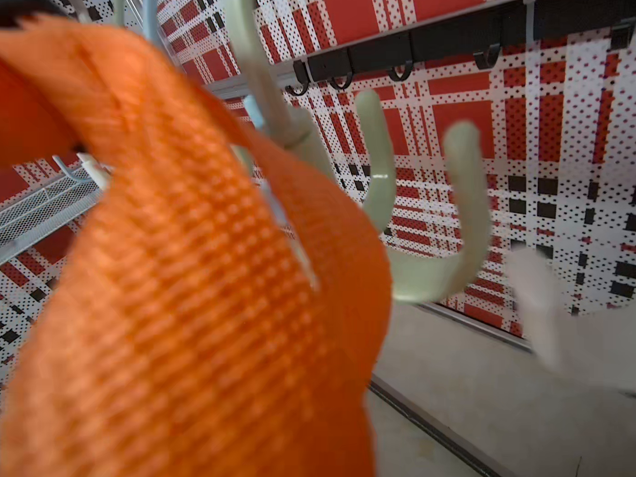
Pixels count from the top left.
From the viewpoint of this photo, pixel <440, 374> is 51 centimetres away.
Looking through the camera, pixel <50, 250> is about 63 centimetres away.
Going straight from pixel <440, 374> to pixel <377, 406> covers 11 centimetres.
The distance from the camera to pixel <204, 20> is 54 centimetres.
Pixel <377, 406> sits 51 centimetres from the camera.
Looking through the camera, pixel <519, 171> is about 36 centimetres away.
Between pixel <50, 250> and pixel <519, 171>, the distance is 85 centimetres.
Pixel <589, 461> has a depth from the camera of 38 centimetres.
